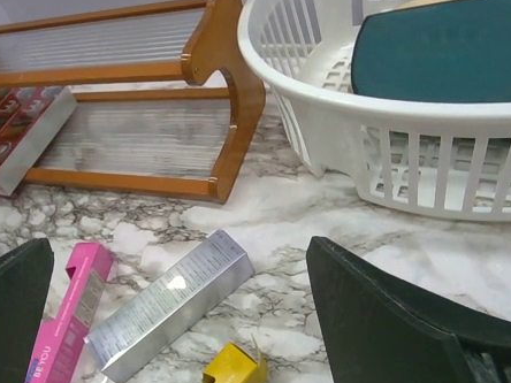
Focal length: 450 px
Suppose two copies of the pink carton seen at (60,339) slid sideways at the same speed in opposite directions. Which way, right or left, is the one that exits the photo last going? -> right
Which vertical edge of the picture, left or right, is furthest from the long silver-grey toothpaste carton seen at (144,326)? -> right
